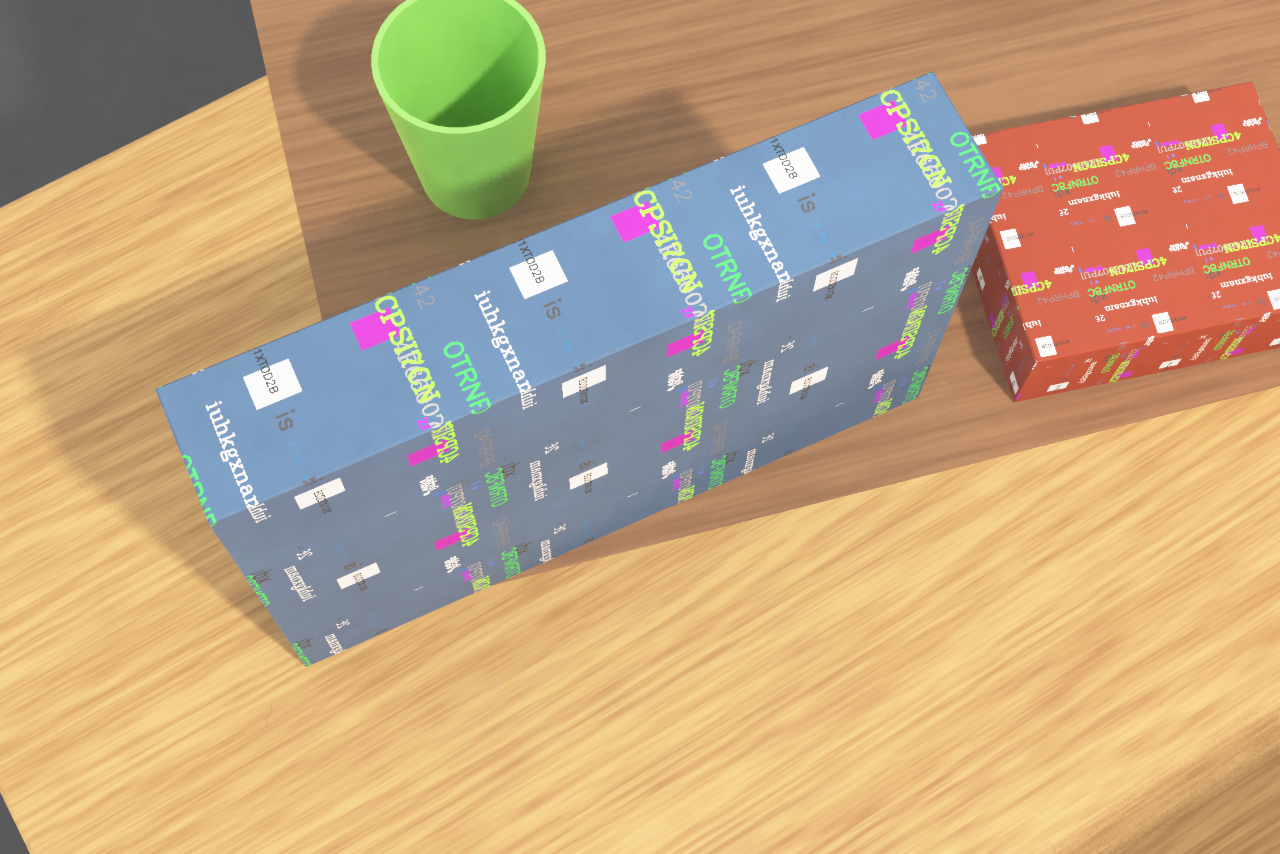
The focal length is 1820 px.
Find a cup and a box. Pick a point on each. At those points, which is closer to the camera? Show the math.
Cup: at (463, 87), depth ≈ 87.6 cm
Box: at (588, 370), depth ≈ 64.4 cm
Depths: 64.4 < 87.6
Closer to the camera: box
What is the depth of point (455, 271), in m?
0.65
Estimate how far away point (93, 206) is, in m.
0.89
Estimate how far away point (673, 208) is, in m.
0.66
